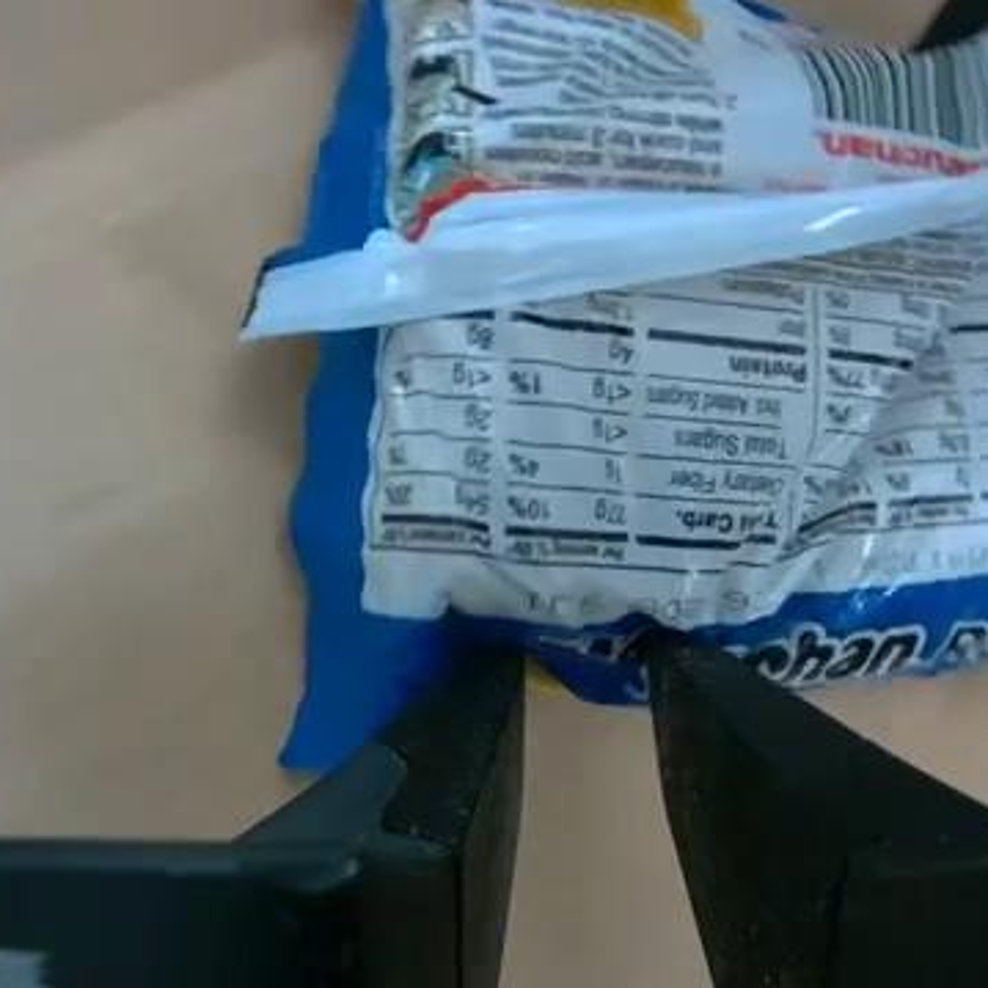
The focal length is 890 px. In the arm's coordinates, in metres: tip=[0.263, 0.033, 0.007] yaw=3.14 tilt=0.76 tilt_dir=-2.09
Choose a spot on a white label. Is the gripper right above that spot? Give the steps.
White label: at (681, 449)
Spot straight below the gripper: (586, 656)
Gap right in the picture: about 0.005 m
Gap up in the picture: about 0.022 m
Picture right, in the arm's axes = (cos(yaw), sin(yaw)) = (cos(3.14), sin(3.14)) = (-1.000, 0.002)
Picture up, in the arm's axes = (-sin(yaw), cos(yaw)) = (-0.002, -1.000)
Move = gap right * picture right + gap up * picture up = 0.005 * (-1.000, 0.002) + 0.022 * (-0.002, -1.000) = (-0.005, -0.022) m
Goal = tip + move = (0.263, 0.033) + (-0.005, -0.022) = (0.258, 0.011) m
Length of the move = sqrt((-0.005)^2 + (-0.022)^2) = 0.023 m
Lined up (within 0.02 m)? 0.023 >= 0.02, so no
